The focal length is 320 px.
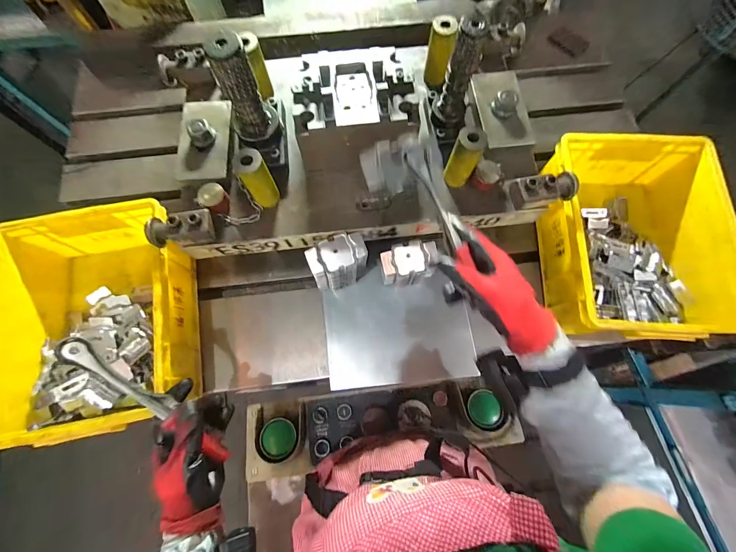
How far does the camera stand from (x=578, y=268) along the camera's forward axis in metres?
0.511

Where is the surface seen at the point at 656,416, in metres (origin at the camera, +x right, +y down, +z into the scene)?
(0.740, 0.360, 0.832)

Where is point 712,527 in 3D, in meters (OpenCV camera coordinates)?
(0.813, 0.594, 0.765)

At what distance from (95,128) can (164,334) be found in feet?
1.766

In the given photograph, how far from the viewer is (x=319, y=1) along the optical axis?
958 millimetres

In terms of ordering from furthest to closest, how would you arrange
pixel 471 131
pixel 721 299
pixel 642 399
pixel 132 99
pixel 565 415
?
1. pixel 642 399
2. pixel 132 99
3. pixel 721 299
4. pixel 471 131
5. pixel 565 415

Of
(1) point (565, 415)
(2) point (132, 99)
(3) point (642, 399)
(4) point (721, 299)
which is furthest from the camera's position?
(3) point (642, 399)

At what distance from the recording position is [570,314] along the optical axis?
56.7 cm

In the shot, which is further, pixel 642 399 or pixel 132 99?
pixel 642 399

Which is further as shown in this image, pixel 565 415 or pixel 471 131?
pixel 471 131

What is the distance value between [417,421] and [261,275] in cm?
43.3

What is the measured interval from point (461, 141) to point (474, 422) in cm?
52.6

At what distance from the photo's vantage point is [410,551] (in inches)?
9.41

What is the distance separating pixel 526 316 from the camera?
328 millimetres

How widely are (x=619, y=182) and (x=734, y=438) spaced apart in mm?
739

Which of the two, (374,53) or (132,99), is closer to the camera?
(374,53)

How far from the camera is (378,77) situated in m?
0.474

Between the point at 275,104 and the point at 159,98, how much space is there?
0.468 m

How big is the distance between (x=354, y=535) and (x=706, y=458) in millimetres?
1037

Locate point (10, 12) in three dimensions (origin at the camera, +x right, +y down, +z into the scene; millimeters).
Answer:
(-1084, -799, 979)

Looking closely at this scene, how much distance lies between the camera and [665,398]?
0.841 metres

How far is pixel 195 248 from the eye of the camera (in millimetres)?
507

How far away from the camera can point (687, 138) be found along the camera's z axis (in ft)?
1.912
